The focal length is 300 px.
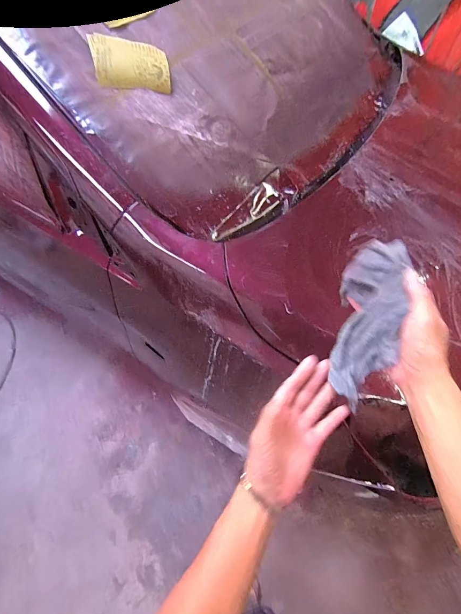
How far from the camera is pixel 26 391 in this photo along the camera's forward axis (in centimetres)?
137.3

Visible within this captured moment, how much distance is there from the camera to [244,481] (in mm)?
365

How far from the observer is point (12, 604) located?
3.227 feet

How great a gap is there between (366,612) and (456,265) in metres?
1.21

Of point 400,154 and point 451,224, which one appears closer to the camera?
point 451,224

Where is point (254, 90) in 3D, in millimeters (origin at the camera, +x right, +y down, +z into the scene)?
(56, -507, 705)

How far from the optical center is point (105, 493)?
1208 mm

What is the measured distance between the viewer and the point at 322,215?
0.66 metres

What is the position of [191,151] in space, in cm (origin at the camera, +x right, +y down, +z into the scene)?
(-7.8, -31.6, 61.5)

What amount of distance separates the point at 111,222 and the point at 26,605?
127.0cm

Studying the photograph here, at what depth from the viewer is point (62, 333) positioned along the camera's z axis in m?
1.50

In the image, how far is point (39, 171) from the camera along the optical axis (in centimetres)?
59.6

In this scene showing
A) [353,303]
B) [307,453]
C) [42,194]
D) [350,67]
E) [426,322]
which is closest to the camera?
[426,322]

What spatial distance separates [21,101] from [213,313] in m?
0.50

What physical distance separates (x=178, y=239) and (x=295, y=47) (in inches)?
25.75

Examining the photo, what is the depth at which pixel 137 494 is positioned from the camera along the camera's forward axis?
121.3 centimetres

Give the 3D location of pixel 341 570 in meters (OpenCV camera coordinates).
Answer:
(0.408, 0.969, 1.114)

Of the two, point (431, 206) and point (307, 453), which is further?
point (431, 206)

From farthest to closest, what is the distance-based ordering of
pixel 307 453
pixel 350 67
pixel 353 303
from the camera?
pixel 350 67, pixel 353 303, pixel 307 453

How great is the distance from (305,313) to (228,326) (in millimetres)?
153

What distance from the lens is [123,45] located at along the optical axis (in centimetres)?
56.5

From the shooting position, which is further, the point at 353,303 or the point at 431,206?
the point at 431,206

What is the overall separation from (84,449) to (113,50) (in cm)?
136.6
